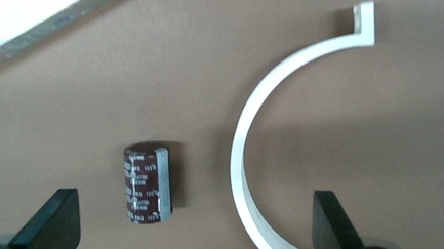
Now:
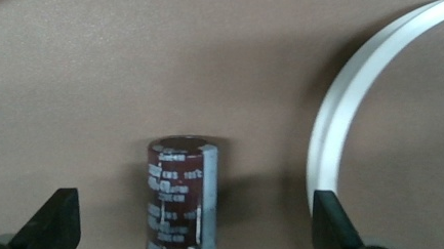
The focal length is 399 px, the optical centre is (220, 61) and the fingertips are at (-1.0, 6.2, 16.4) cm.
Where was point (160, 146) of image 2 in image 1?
[130, 150]
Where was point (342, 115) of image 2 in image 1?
[242, 126]
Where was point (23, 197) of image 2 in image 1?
[48, 183]
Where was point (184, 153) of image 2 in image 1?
[143, 154]
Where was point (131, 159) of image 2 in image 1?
[117, 156]
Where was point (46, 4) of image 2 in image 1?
[56, 59]
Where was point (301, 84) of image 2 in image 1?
[226, 104]
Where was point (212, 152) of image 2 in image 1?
[163, 152]
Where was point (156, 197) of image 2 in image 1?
[129, 182]
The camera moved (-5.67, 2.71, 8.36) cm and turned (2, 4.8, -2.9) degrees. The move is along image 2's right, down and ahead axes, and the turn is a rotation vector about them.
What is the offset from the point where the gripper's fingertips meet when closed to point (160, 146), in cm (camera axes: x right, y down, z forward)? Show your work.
Same point in image 1: (130, 150)
Lens distortion: small
Without the rotation = (130, 150) rotated by (-2, -4.8, 2.9) degrees = (88, 161)
Shift in x = 88 - 160 = -72 px
Pixels from centre = 88 - 220 = -132 px
Depth = (focal length * move right - pixels from centre * move ahead) / shift = (399 * (-5.67) - (-132) * 8.36) / (-72) = (-2262.33 - (-1103.52)) / (-72) = -1158.81 / (-72) = 16.1 cm
Right of the camera = (x - centre x) * depth / focal length = (160 - 220) * 16.1 / 399 = -2.4 cm
Down from the camera = (y - centre y) * depth / focal length = (146 - 61) * 16.1 / 399 = 3.4 cm
Offset = (right, down, depth) - fingertips = (-2.4, 3.4, 16.1) - (-1.0, 6.2, 16.4) = (-1.4, -2.8, -0.3) cm
If I closed now, would that point be between the fingertips? no
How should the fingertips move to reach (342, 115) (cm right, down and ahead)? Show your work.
Same point in image 1: (242, 126)
Lens distortion: small
Without the rotation = (242, 126) rotated by (-2, -4.8, 2.9) degrees = (205, 141)
Shift in x = 205 - 342 = -137 px
Pixels from centre = 205 - 220 = -15 px
Depth = (focal length * move right - pixels from centre * move ahead) / shift = (399 * (-5.67) - (-15) * 8.36) / (-137) = (-2262.33 - (-125.4)) / (-137) = -2136.93 / (-137) = 15.6 cm
Right of the camera = (x - centre x) * depth / focal length = (342 - 220) * 15.6 / 399 = 4.8 cm
Down from the camera = (y - centre y) * depth / focal length = (115 - 61) * 15.6 / 399 = 2.1 cm
Offset = (right, down, depth) - fingertips = (4.8, 2.1, 15.6) - (-1.0, 6.2, 16.4) = (5.8, -4.1, -0.8) cm
If I closed now, would that point be between the fingertips? no
